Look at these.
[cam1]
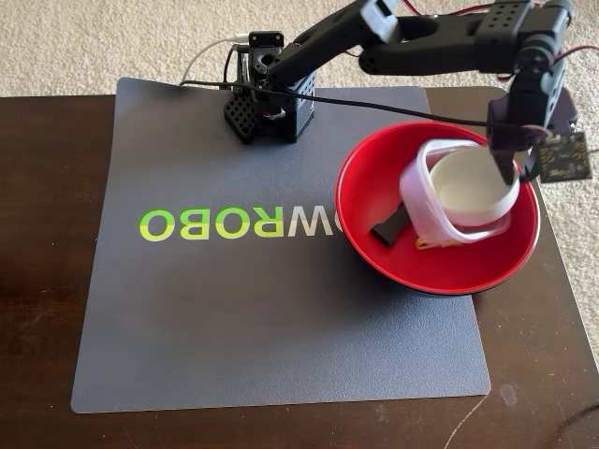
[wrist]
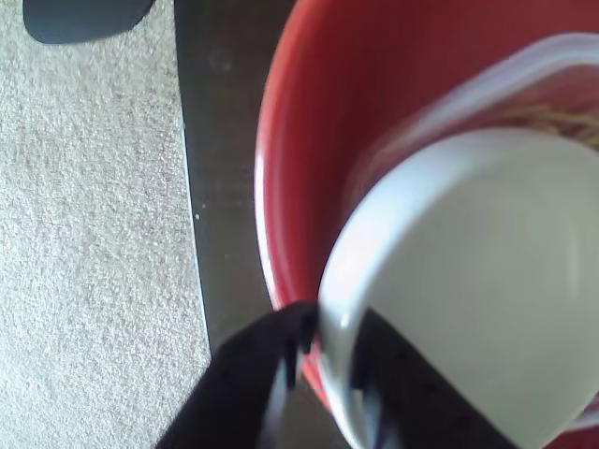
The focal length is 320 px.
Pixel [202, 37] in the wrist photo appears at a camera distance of 6.1 inches.
